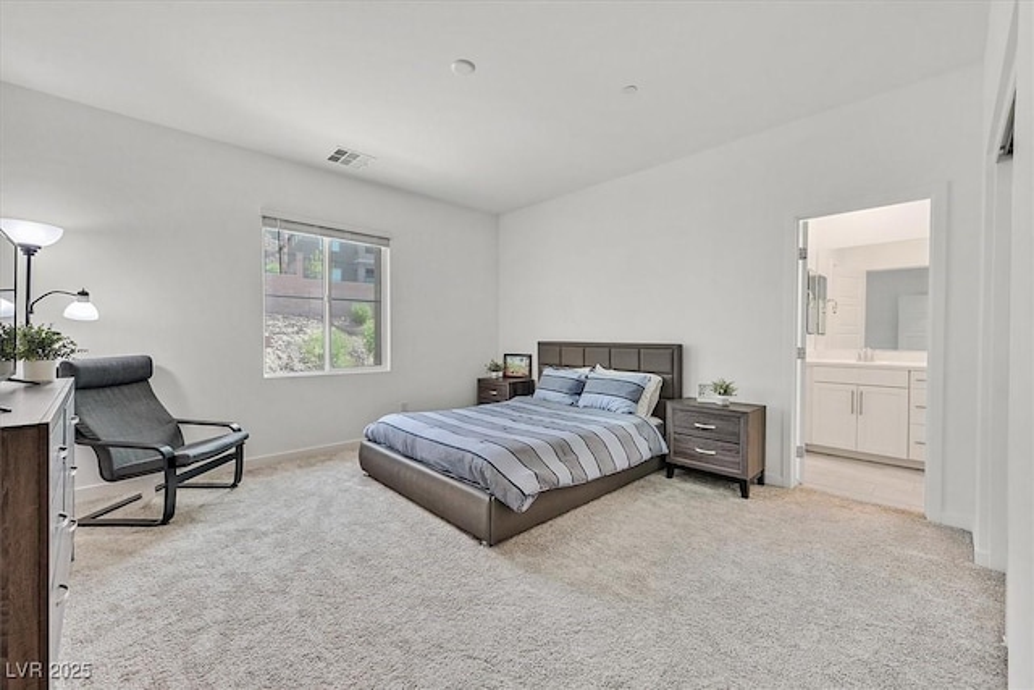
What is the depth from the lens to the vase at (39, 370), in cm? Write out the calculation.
Edge pixels: (22, 371), (57, 371)
Physical size across the line of sight ≈ 16.3 cm
Size in pixels = 57 - 22 = 35 px
Focal length ≈ 440 px
Depth = focal length · physical size / size in pixels = 440 · 16.3 / 35 = 204.9 cm
